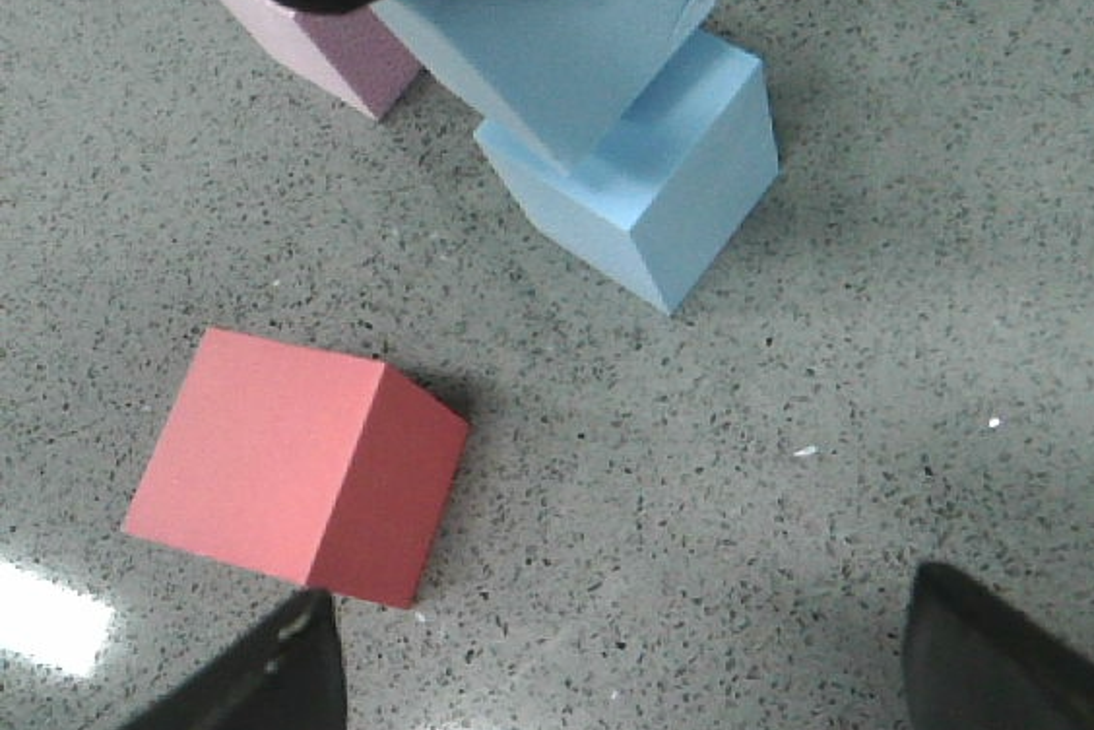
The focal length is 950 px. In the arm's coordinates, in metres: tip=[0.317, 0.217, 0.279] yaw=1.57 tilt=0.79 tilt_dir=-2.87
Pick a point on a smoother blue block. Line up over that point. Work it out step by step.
Smoother blue block: at (648, 210)
Spot straight below the gripper: (797, 726)
Gap right in the image ~ -0.021 m
Gap up in the image ~ 0.127 m
Image right, in the arm's axes = (cos(yaw), sin(yaw)) = (cos(1.57), sin(1.57)) = (0.001, 1.000)
Image up, in the arm's axes = (-sin(yaw), cos(yaw)) = (-1.000, 0.001)
Move = gap right * image right + gap up * image up = -0.021 * (0.001, 1.000) + 0.127 * (-1.000, 0.001) = (-0.127, -0.021) m
New position = tip + move = (0.317, 0.217) + (-0.127, -0.021) = (0.190, 0.196) m
Length of the move = sqrt((-0.127)**2 + (-0.021)**2) = 0.129 m
Lined up already (within 0.02 m)? 0.129 >= 0.02, so no
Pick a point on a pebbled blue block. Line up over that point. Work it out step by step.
Pebbled blue block: at (549, 59)
Spot straight below the gripper: (797, 726)
Gap right in the image ~ -0.028 m
Gap up in the image ~ 0.131 m
Image right, in the arm's axes = (cos(yaw), sin(yaw)) = (cos(1.57), sin(1.57)) = (0.001, 1.000)
Image up, in the arm's axes = (-sin(yaw), cos(yaw)) = (-1.000, 0.001)
Move = gap right * image right + gap up * image up = -0.028 * (0.001, 1.000) + 0.131 * (-1.000, 0.001) = (-0.131, -0.028) m
New position = tip + move = (0.317, 0.217) + (-0.131, -0.028) = (0.186, 0.189) m
Length of the move = sqrt((-0.131)**2 + (-0.028)**2) = 0.134 m
Lined up already (within 0.02 m)? 0.134 >= 0.02, so no
